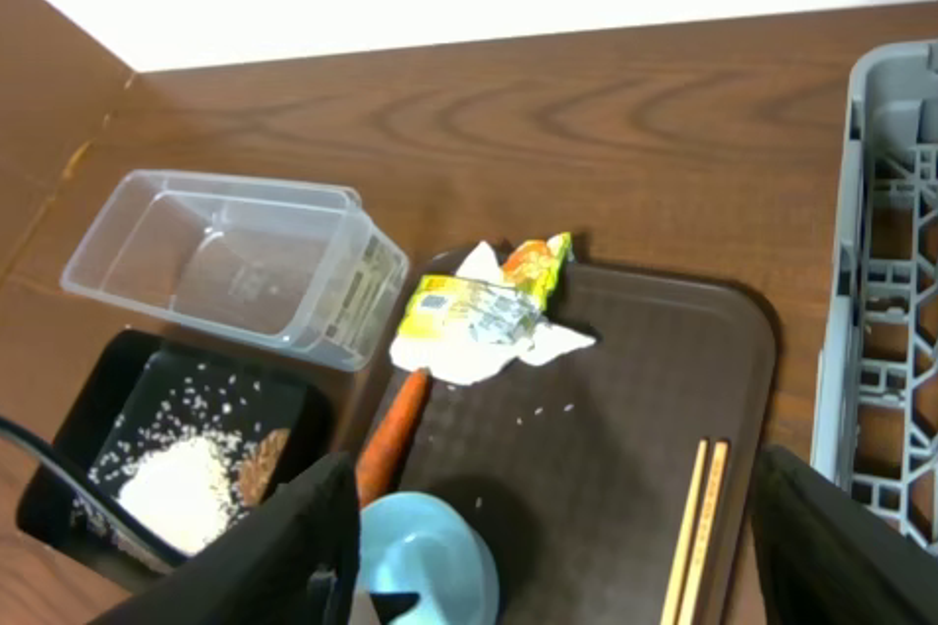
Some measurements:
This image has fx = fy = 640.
Q: lateral offset of the carrot from the end effector's fingertips.
It comes to 4.8 inches to the left.
The tray at pixel <551, 449> — how far ahead of the fingertips along the approach axis?
Close to 10.8 inches.
left or right to line up w/ the wooden chopstick at pixel <701, 458>?
Easy: right.
How far forward along the approach axis does the wooden chopstick at pixel <701, 458> sit relative to the gripper's fingertips?
About 9.5 inches, forward only.
